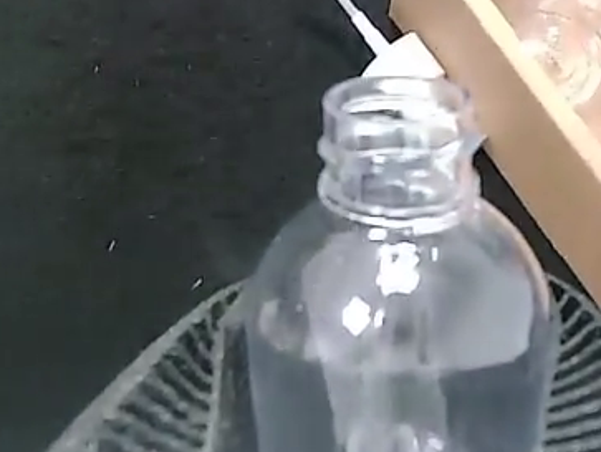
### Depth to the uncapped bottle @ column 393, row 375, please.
roughly 12.1 cm

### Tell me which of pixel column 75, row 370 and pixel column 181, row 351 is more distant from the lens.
pixel column 75, row 370

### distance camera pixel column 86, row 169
roughly 24.0 cm

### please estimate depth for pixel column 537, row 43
roughly 24.8 cm

